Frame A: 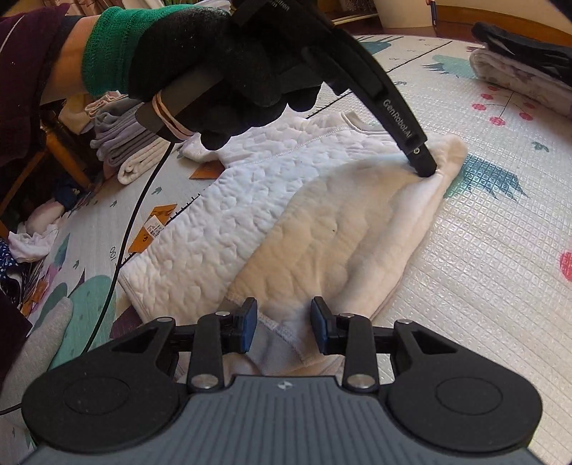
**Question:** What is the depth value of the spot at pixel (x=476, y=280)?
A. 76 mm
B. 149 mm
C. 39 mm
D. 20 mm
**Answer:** B.

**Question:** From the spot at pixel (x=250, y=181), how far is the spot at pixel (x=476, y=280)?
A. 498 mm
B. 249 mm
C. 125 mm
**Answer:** B.

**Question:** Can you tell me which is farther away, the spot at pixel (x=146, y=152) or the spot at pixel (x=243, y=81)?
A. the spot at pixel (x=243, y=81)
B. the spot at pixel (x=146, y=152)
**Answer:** B.

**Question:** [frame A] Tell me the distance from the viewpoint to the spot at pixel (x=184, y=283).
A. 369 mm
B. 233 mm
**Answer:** B.

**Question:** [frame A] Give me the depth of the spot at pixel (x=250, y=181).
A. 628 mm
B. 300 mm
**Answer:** B.

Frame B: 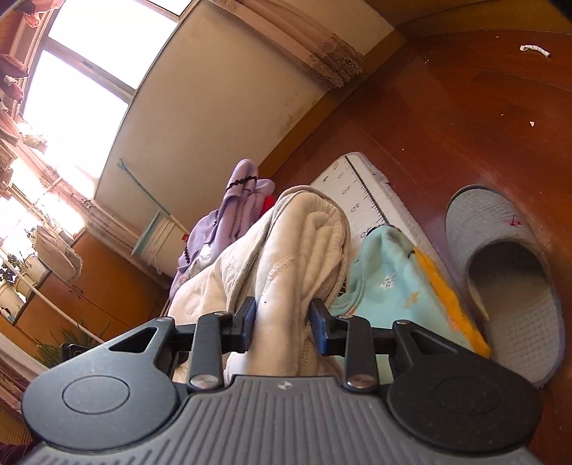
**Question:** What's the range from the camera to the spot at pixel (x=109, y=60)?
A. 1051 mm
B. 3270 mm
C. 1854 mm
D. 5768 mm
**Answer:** A.

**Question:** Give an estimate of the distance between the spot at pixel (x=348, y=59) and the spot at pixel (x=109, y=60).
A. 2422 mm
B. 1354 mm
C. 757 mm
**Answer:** B.

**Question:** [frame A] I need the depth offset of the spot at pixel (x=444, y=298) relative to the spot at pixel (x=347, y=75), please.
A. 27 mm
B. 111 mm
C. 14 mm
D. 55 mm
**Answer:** A.

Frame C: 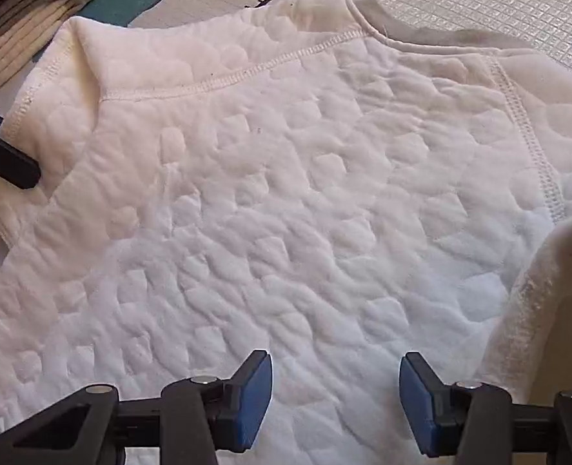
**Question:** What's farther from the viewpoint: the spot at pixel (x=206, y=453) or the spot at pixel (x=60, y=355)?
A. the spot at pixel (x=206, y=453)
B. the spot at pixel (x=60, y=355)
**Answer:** B.

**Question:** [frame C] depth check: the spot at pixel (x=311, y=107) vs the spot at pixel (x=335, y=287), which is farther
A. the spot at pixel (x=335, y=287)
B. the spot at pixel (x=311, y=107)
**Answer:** B.

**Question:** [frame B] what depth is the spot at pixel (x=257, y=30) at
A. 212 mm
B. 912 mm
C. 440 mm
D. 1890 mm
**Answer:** B.

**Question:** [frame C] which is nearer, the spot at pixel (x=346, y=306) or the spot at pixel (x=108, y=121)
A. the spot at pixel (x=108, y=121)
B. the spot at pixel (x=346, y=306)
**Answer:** B.

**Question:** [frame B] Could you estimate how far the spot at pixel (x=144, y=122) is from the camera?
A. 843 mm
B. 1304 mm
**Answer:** B.

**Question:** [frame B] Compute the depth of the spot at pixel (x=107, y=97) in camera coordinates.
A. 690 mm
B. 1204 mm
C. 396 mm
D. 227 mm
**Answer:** B.

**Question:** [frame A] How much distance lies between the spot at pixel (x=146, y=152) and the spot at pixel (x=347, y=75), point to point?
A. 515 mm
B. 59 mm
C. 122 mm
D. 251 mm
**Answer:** A.

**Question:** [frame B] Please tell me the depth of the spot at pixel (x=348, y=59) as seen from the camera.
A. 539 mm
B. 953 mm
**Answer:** B.

